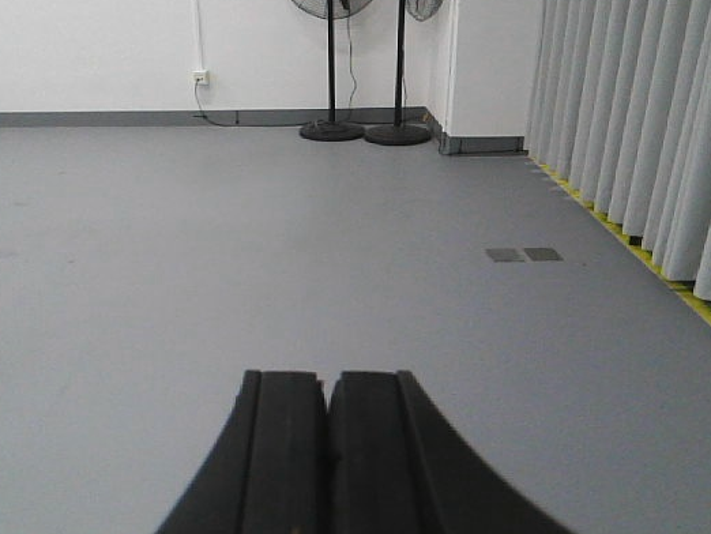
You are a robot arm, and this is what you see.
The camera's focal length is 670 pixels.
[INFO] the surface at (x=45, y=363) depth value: 1.78 meters
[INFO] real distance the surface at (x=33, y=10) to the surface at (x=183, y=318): 2.80 meters
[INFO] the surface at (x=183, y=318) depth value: 2.00 meters
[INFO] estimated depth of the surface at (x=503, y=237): 2.56 meters
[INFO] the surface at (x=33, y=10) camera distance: 3.83 meters
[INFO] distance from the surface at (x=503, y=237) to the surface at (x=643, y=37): 0.82 meters
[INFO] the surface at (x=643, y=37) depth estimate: 2.33 meters
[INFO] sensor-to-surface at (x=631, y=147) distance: 2.43 meters
